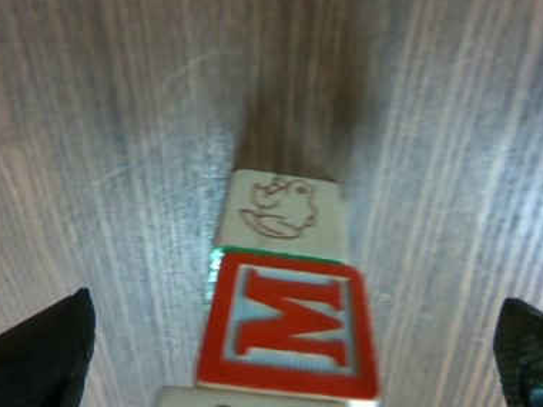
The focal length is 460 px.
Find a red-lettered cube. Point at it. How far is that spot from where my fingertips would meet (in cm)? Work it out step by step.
Where the fingertips would meet: pixel (293, 319), depth ≈ 9.5 cm
Red-lettered cube: pixel (288, 336), depth ≈ 8.1 cm
Forward = object depth - fingertip depth = 8.1 - 9.5 = -1.4 cm
Right of the fingertips ≈ -0.1 cm
Down from the fingertips ≈ -0.2 cm
Straight-line distance = √(forward² + right² + down²) = √((-1.4)² + (-0.1)² + (-0.2)²) = 1.4 cm
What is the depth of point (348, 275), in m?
0.095
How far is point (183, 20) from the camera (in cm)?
10.4
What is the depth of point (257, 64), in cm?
10.9
